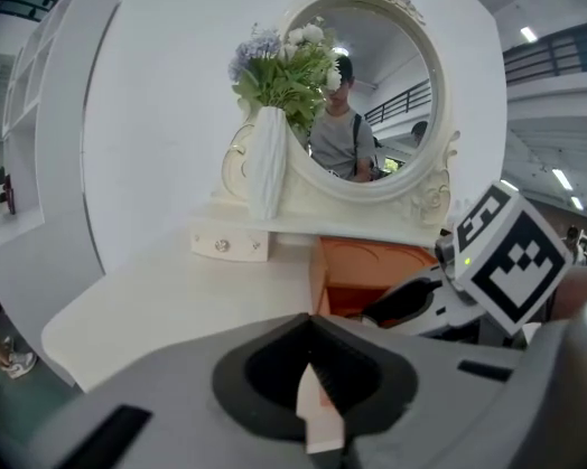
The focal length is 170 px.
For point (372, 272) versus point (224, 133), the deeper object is point (224, 133).
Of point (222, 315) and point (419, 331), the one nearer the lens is point (419, 331).
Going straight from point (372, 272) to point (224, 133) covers nineteen inches.
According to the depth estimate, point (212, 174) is eighteen inches from the camera.
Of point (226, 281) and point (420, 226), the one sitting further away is point (420, 226).
